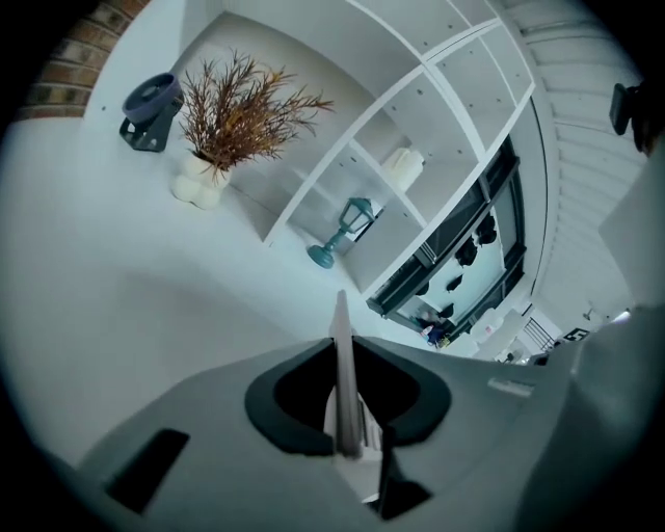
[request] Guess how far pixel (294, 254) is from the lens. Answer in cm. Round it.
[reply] Roughly 34 centimeters
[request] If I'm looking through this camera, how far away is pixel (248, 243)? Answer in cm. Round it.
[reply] Roughly 25 centimeters
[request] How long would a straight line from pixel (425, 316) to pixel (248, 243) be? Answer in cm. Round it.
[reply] Roughly 235 centimeters
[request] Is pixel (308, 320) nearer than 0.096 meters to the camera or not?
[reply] No
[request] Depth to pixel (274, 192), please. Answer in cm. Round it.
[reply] Roughly 45 centimeters
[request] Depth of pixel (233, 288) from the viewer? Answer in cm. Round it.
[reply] Roughly 17 centimeters
